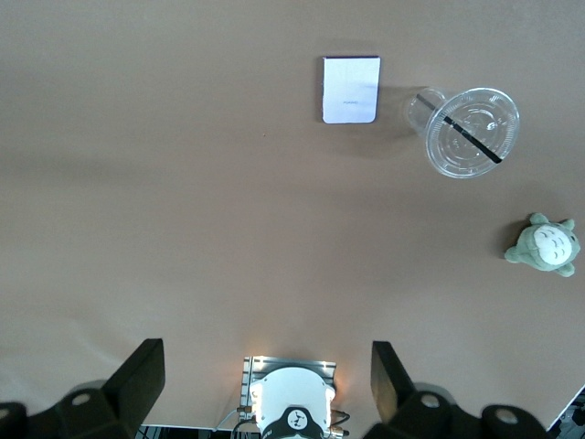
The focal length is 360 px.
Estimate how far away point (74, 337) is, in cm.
70.6
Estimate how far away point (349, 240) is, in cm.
60.6
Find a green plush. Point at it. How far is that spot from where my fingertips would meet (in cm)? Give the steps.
Where the fingertips would meet: pixel (271, 349), depth ≈ 16.4 cm
Green plush: pixel (547, 246), depth ≈ 54.3 cm
Forward = object depth - fingertip depth = 54.3 - 16.4 = 37.9 cm
Right of the fingertips ≈ 40.1 cm
Down from the fingertips ≈ -2.0 cm
Distance = √(forward² + right² + down²) = √(37.9² + 40.1² + (-2.0)²) = 55.2 cm
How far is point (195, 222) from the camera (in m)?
0.585
